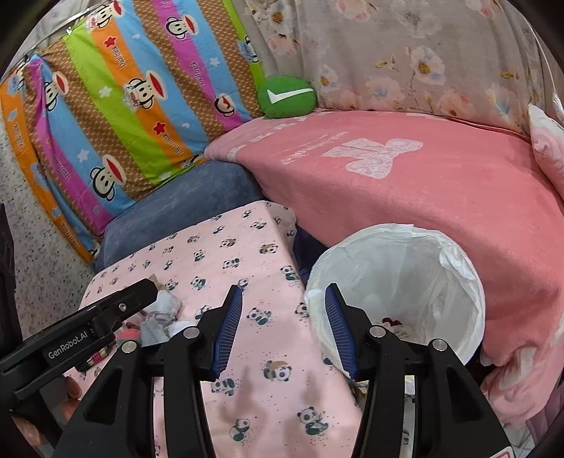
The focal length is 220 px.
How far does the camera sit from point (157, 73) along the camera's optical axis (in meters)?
0.705

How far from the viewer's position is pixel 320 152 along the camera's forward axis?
1.961ft

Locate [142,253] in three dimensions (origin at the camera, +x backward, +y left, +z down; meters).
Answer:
(-0.537, 0.405, 0.048)

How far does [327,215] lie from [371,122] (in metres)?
0.496

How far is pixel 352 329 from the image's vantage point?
8.3 cm

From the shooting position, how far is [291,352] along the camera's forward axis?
0.807 feet

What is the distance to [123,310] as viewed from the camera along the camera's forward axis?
0.343 ft

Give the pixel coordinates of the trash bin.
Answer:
(469, 282)

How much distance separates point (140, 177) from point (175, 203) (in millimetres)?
364

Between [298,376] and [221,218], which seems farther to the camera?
[221,218]

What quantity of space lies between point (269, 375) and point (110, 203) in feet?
3.603

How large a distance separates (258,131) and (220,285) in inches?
35.09

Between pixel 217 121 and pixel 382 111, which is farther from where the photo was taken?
pixel 217 121

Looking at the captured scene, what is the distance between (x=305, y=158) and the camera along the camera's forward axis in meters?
0.583

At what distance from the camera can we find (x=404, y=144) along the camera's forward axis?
1.693 feet

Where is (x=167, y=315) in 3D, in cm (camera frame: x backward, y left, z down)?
(-30.9, 19.2, 13.0)

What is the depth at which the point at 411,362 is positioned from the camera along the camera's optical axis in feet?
0.202
